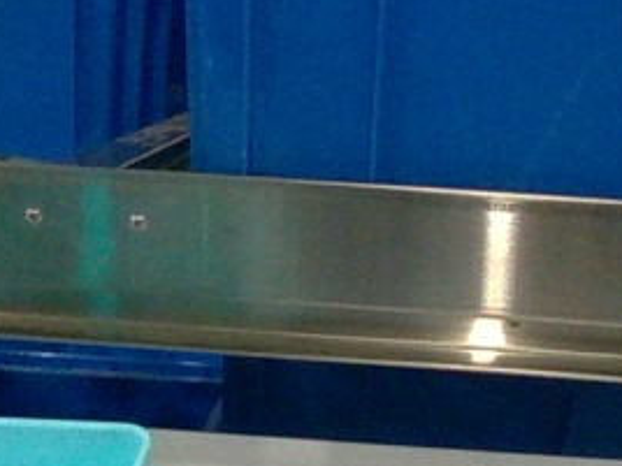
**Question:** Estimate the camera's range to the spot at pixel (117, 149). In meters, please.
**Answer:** 0.639 meters.

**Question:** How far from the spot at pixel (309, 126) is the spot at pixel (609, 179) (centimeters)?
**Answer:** 16.0 centimeters.

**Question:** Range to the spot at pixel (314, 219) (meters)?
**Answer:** 0.494 meters.

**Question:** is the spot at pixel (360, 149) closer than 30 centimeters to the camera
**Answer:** No.

